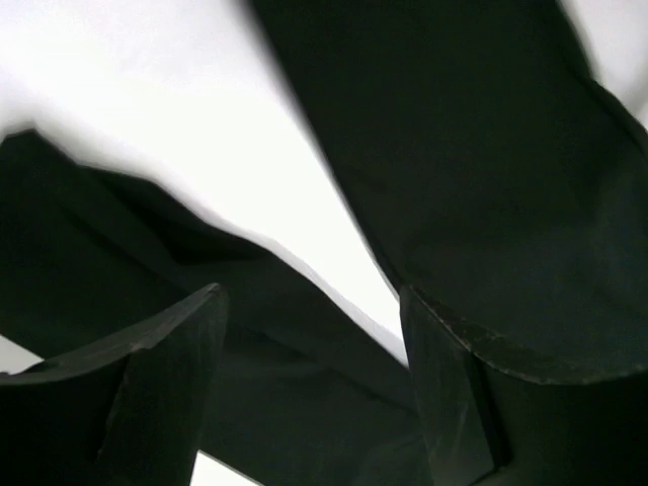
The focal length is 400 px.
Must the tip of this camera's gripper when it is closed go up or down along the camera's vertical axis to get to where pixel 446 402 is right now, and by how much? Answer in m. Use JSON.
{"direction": "down", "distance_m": 0.019}

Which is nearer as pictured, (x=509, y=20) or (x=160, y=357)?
(x=160, y=357)

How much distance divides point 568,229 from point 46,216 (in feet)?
1.193

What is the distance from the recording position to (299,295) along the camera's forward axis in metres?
0.275

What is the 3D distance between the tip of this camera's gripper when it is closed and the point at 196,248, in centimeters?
13.1

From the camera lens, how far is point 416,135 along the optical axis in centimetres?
27.3

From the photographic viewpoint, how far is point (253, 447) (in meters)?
0.297

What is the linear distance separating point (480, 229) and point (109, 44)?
0.270m

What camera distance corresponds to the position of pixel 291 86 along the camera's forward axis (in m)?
0.249

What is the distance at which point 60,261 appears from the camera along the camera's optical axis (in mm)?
236

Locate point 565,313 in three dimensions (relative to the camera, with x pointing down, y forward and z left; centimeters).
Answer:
(5.5, 33.7, -20.5)

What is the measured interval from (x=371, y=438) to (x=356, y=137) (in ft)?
0.771

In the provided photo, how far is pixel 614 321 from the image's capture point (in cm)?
35.5

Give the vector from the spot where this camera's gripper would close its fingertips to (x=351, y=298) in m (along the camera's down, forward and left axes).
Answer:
(0.020, 0.142, -0.024)

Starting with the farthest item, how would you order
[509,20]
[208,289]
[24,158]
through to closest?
[509,20]
[24,158]
[208,289]

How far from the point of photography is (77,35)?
21.7 centimetres

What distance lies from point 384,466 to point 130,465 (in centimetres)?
30.0

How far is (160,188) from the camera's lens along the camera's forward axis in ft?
0.799

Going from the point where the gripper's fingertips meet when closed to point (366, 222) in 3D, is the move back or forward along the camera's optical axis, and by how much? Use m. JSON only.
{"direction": "forward", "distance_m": 0.129}

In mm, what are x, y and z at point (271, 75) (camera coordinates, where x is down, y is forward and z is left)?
(-108, 245, 34)

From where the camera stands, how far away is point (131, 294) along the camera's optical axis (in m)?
0.250

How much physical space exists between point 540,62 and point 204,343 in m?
0.300

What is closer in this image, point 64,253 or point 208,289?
point 208,289

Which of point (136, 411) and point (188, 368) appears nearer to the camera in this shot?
point (136, 411)

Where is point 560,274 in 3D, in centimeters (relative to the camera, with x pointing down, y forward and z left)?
(2.1, 32.3, -19.2)

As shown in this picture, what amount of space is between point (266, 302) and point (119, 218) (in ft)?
0.347

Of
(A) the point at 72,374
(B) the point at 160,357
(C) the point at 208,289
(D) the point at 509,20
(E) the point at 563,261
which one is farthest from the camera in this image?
(E) the point at 563,261
